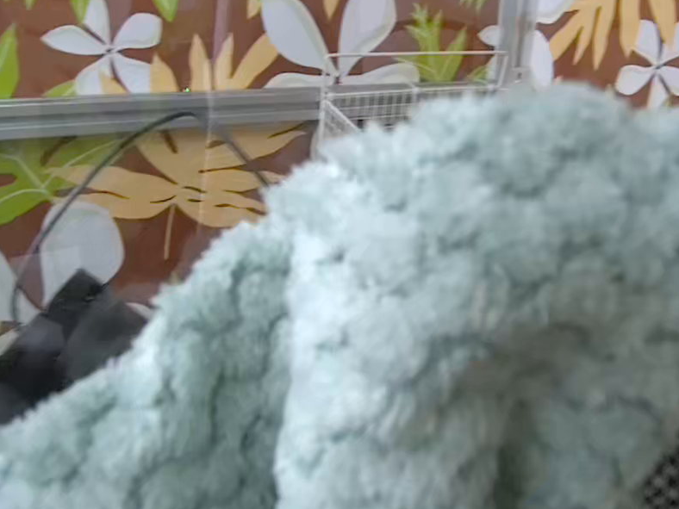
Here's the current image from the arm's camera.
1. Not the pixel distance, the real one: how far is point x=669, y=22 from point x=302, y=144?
Just about 41.5 centimeters.
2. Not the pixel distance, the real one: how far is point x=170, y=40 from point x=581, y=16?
Just about 46.9 centimeters.
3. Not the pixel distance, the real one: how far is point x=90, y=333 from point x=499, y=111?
Just about 21.3 centimeters.
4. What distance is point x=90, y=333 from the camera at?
I'd say 23.8 centimeters.
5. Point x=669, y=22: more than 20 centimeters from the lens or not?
yes
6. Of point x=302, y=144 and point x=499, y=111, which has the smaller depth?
Going with point x=499, y=111.
